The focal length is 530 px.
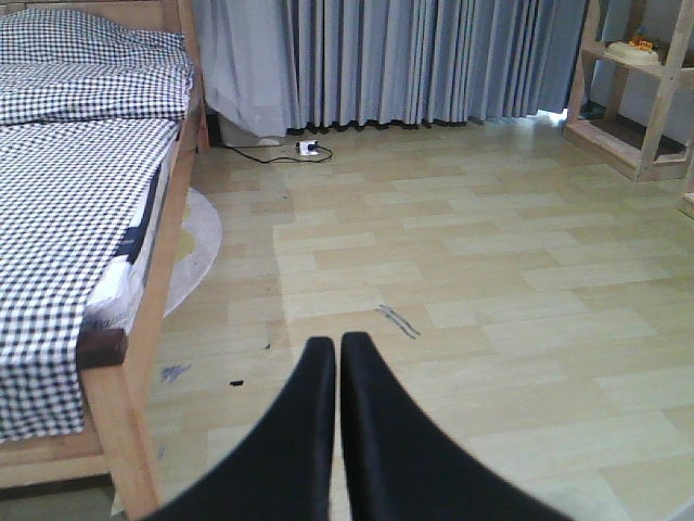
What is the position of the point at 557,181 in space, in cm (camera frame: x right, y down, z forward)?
(103.5, -26.5, 252.9)

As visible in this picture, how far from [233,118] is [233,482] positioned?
2804 mm

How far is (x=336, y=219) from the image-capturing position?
2191 mm

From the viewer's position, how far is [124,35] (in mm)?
2414

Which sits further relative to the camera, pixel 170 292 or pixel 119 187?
pixel 170 292

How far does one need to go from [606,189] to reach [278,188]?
149.0 centimetres

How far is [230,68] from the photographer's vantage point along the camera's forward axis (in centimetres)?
270.2

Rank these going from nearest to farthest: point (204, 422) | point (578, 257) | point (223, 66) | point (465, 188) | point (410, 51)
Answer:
point (204, 422), point (578, 257), point (465, 188), point (223, 66), point (410, 51)

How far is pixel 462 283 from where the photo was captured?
179.7 cm

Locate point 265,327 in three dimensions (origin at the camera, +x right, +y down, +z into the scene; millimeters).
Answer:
(-210, 263, 1593)

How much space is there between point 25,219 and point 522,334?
131.1 cm

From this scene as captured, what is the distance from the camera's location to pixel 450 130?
317.0 centimetres

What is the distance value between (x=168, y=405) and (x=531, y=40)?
275.3cm

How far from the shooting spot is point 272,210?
226.9 centimetres

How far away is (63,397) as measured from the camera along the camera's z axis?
2.842 feet

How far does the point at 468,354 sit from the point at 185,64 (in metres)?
1.676

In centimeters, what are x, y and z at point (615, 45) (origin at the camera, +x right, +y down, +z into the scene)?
(137.1, -95.2, 266.5)

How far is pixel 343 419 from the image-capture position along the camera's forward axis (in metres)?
0.111

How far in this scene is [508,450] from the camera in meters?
1.228

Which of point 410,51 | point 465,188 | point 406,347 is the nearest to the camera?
point 406,347

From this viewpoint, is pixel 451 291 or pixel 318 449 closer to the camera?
pixel 318 449

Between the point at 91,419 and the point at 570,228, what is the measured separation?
6.032ft
